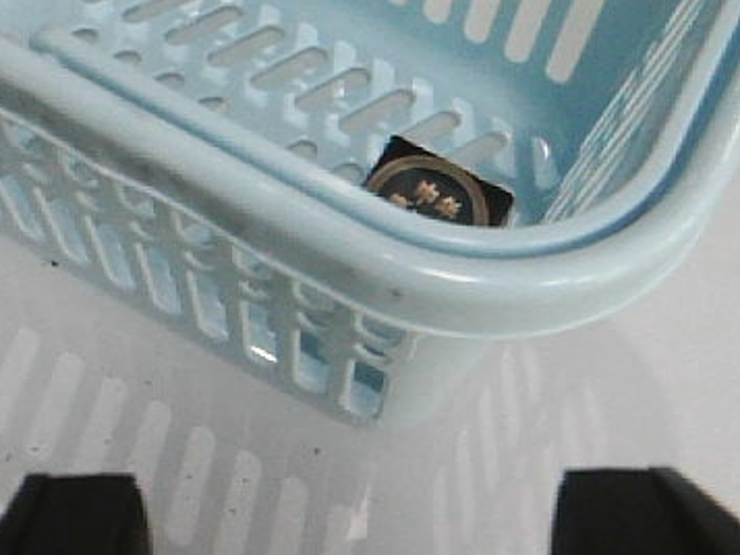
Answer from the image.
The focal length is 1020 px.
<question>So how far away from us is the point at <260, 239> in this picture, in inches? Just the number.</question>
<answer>8.1</answer>
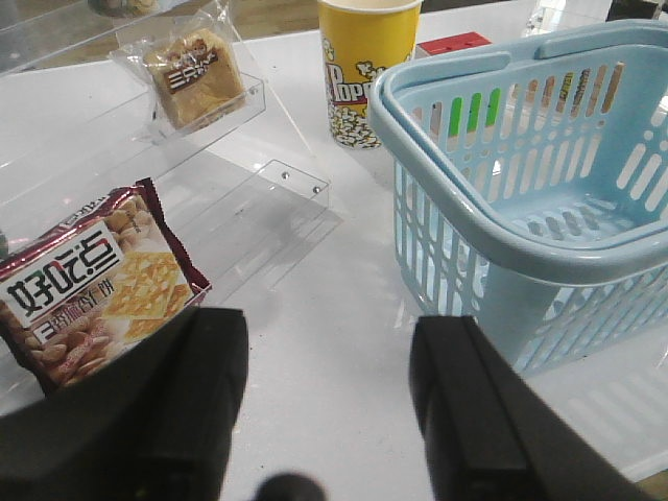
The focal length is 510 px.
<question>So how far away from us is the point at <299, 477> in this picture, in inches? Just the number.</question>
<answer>14.2</answer>
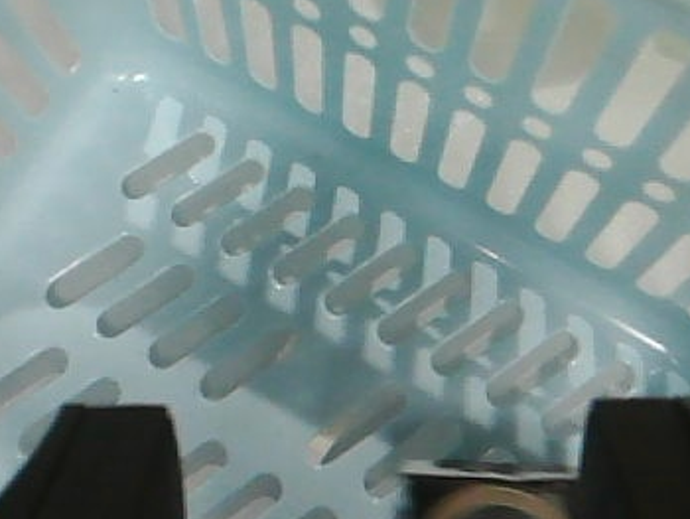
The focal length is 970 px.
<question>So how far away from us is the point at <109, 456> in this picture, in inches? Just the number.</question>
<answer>3.9</answer>
